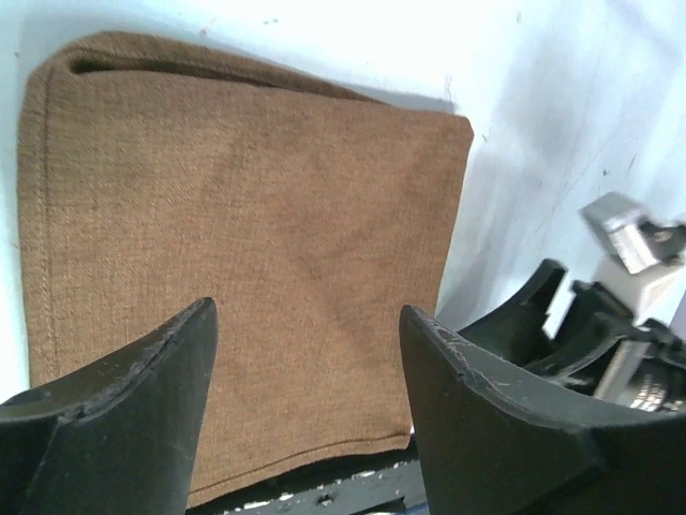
(1) What's the camera's distance to the spot at pixel (213,412)? I need it in centimeters.
Solution: 25.9 centimeters
(2) Who's closer to the camera, the spot at pixel (540,416) or the spot at pixel (151,126)?
Solution: the spot at pixel (540,416)
(3) Of the spot at pixel (622,309) and the spot at pixel (5,318), is the latter farther from the camera? True or false?
Solution: false
(4) If I'm looking through this camera, how far away is the spot at pixel (154,211)? I need it in centimeters.
Solution: 20.0 centimeters
(5) Say the depth of the spot at pixel (621,344). I need it in centimeters.
Solution: 27.0 centimeters
(6) Taking depth into account, what's the distance between the spot at pixel (151,126) and the spot at pixel (213,412)? I need it in centimeters.
Solution: 16.3 centimeters
